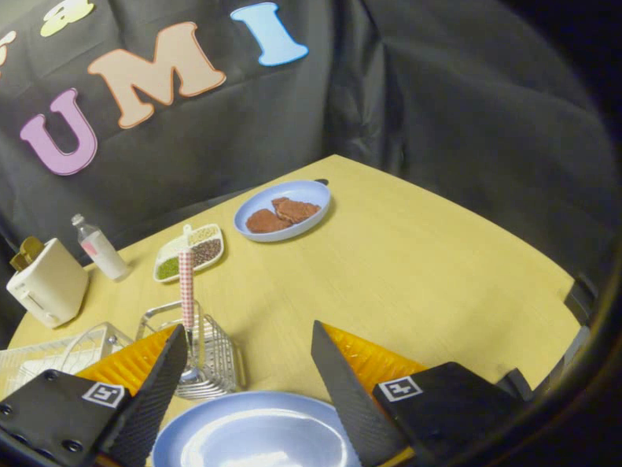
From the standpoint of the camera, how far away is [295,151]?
811 mm

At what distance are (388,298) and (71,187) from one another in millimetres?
972

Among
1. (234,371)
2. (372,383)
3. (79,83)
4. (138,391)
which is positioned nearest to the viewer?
(138,391)

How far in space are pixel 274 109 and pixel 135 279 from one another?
67.8 cm

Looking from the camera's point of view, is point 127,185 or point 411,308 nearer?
point 411,308

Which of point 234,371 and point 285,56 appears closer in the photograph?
point 234,371

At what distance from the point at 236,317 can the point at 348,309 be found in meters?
0.153

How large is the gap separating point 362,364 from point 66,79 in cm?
103.9

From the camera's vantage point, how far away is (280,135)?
30.27 inches

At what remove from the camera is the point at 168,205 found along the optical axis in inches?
29.75

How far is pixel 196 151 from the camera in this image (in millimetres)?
702

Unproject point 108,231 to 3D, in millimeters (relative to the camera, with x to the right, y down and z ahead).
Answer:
(-713, -7, 711)

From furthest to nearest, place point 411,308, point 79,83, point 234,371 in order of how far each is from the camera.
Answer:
1. point 79,83
2. point 411,308
3. point 234,371

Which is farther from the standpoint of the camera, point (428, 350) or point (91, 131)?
point (91, 131)

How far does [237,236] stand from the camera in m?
0.499

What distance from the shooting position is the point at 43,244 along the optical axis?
393mm

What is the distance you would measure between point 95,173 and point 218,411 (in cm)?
85.3

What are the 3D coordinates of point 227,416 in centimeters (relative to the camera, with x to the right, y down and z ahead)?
(-6.9, 21.7, 19.0)

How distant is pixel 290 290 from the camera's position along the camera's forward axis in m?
0.352

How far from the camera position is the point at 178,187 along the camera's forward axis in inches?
29.12

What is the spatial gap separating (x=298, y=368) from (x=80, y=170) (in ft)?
2.949

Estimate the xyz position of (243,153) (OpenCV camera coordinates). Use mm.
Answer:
(-204, -293, 759)

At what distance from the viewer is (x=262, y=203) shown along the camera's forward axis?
22.46 inches
